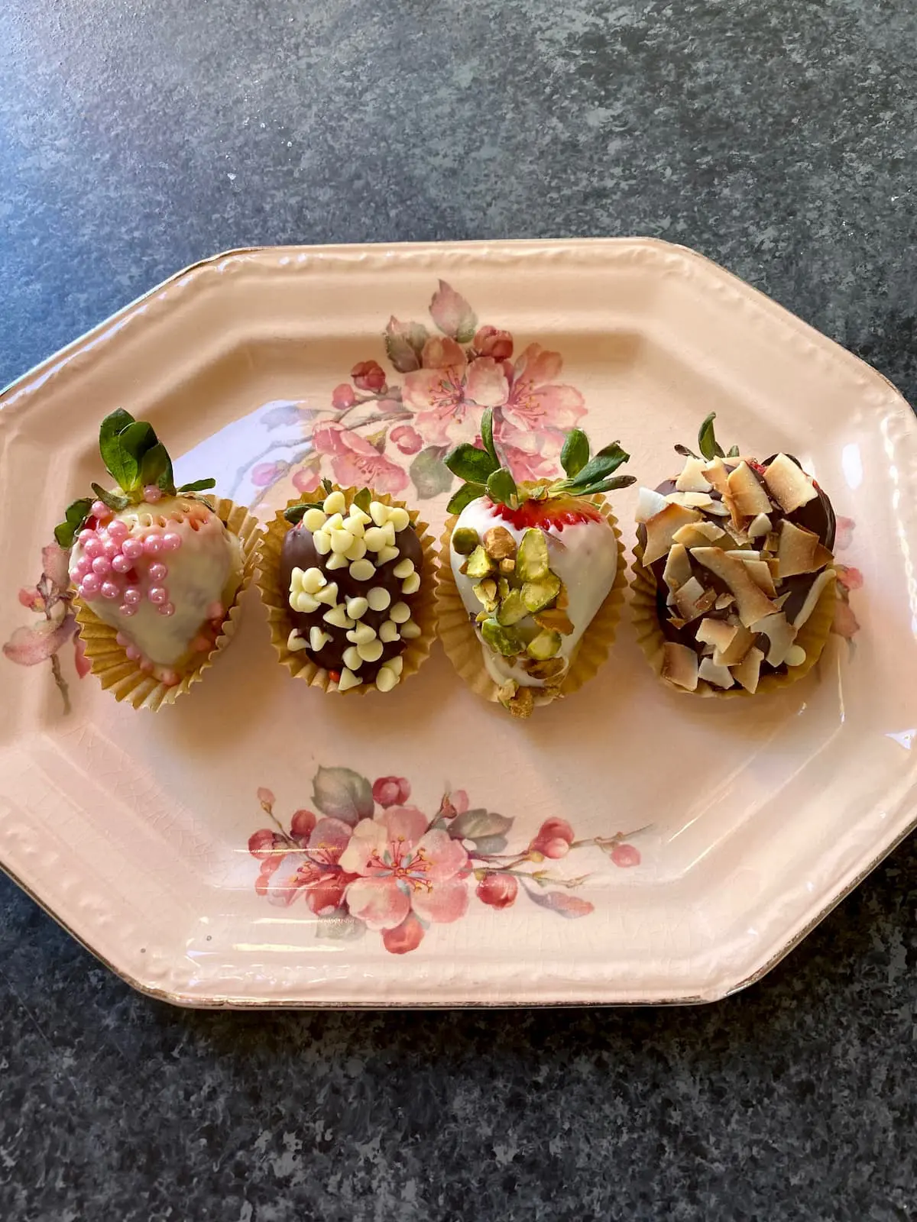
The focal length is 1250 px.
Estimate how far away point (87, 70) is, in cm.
41.1
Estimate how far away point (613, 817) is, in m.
0.304
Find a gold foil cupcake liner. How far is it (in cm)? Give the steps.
Location: (471, 643)
Opposite edges: (439, 631), (617, 621)
Apparent size = √((617 - 439)² + (631 - 621)²) = 178 px
True size ≈ 4.4 cm
Depth = focal length × true size / apparent size = 1250 × 4.4 / 178 = 30.9 cm
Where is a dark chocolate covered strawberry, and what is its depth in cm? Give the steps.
Location: (737, 567)
Opposite edges: (712, 415), (739, 690)
Apparent size = √((739 - 712)² + (690 - 415)²) = 276 px
True size ≈ 6.4 cm
Depth = focal length × true size / apparent size = 1250 × 6.4 / 276 = 29.0 cm
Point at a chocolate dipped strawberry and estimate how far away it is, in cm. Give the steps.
Location: (531, 566)
Opposite edges: (513, 712), (568, 434)
Apparent size = √((568 - 513)² + (712 - 434)²) = 283 px
True size ≈ 6.5 cm
Depth = focal length × true size / apparent size = 1250 × 6.5 / 283 = 28.7 cm
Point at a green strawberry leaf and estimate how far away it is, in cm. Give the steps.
Location: (115, 447)
Opposite edges: (113, 412), (121, 486)
Apparent size = √((121 - 113)² + (486 - 412)²) = 74 px
True size ≈ 1.8 cm
Depth = focal length × true size / apparent size = 1250 × 1.8 / 74 = 30.4 cm
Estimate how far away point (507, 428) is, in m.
0.337
